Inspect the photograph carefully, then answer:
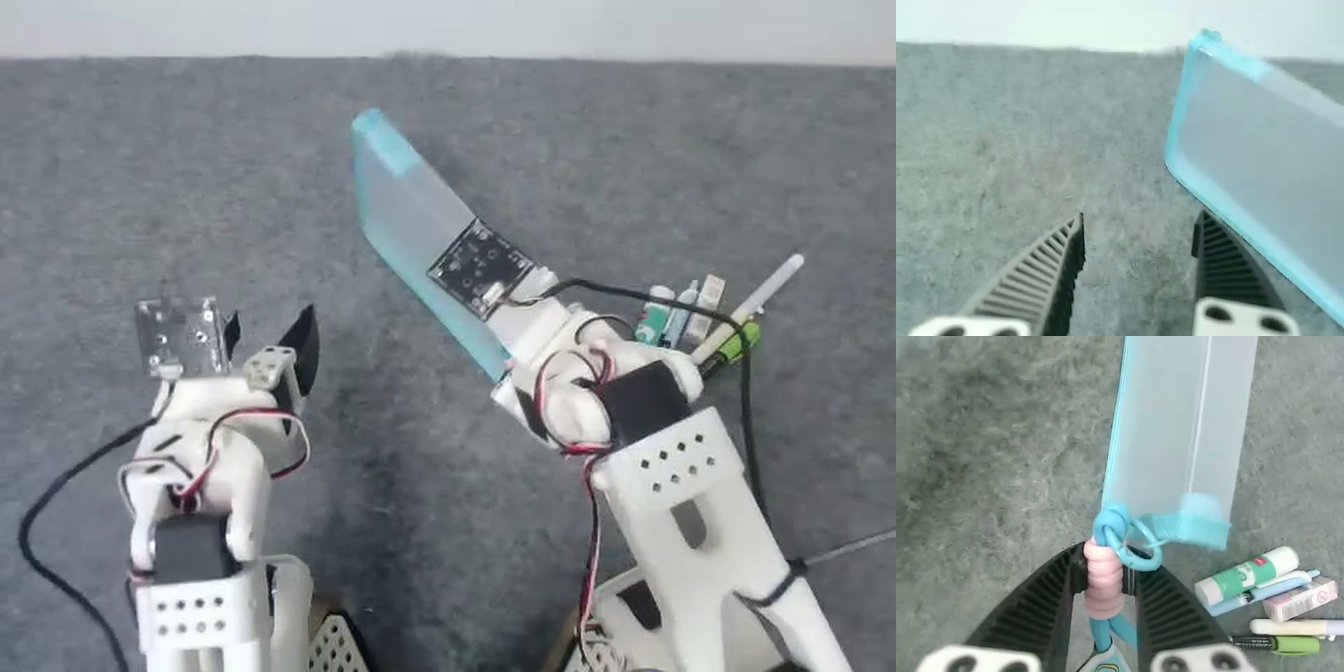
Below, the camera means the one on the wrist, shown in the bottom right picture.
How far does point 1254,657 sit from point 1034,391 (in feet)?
0.868

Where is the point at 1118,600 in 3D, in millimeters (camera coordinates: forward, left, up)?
(125, 3, -38)

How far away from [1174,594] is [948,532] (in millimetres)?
172

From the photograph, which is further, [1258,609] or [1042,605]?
[1258,609]

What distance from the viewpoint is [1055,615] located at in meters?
0.091

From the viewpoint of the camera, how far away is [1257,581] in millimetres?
240

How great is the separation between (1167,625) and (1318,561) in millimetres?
236

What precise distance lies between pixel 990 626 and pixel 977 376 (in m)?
0.190

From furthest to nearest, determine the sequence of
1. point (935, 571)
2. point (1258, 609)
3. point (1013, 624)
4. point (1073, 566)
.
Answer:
1. point (1258, 609)
2. point (935, 571)
3. point (1073, 566)
4. point (1013, 624)

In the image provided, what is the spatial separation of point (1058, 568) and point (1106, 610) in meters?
0.029

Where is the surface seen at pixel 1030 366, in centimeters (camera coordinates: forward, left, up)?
(22.2, 6.8, 9.7)

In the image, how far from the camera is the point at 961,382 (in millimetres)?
213

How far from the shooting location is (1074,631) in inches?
8.87

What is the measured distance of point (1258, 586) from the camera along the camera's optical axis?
243 mm

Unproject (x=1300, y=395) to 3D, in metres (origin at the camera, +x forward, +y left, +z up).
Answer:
(0.269, -0.147, 0.092)

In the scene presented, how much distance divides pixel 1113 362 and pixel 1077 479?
0.091m

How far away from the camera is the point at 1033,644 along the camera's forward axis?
3.14 inches

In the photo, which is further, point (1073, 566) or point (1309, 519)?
point (1309, 519)

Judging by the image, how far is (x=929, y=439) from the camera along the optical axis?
208 millimetres

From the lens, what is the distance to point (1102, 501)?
0.229 m

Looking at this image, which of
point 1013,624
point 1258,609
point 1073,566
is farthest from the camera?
point 1258,609

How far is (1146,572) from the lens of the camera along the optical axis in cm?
11.2

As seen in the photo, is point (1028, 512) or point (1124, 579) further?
point (1028, 512)
